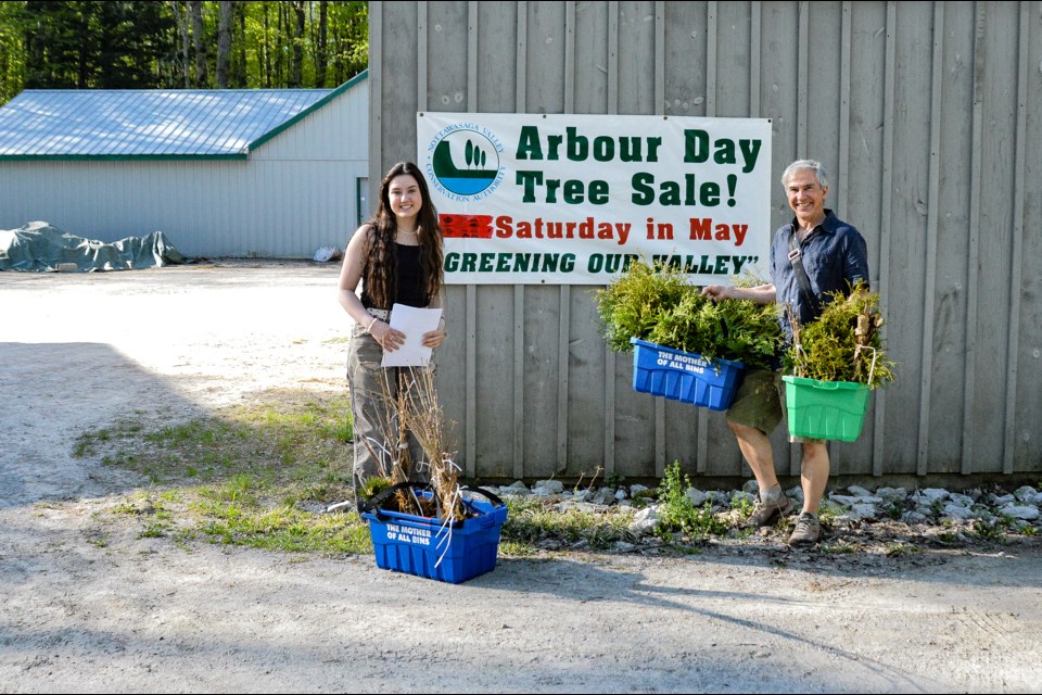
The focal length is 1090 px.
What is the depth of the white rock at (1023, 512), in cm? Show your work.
Edge pixels: (999, 509), (1041, 514)
Physical size ≈ 26.6 cm
Size in the image = √((1041 - 999)² + (514 - 509)²) = 42 px
Depth = focal length · physical size / size in the image = 1090 · 26.6 / 42 = 690.3 cm
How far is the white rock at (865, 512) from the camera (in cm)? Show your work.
Edge pixels: (849, 511), (877, 511)
Physical size ≈ 17.3 cm
Size in the image = 877 - 849 = 28 px
Depth = focal length · physical size / size in the image = 1090 · 17.3 / 28 = 673.5 cm
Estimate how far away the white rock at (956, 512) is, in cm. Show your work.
Edge pixels: (943, 507), (972, 515)
Physical size ≈ 18.6 cm
Size in the image = √((972 - 943)² + (515 - 507)²) = 30 px
Depth = focal length · physical size / size in the image = 1090 · 18.6 / 30 = 675.8 cm
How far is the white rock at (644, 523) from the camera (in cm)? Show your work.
Edge pixels: (631, 521), (660, 521)
Physical size ≈ 16.7 cm
Size in the image = 660 - 631 = 29 px
Depth = focal length · physical size / size in the image = 1090 · 16.7 / 29 = 627.7 cm
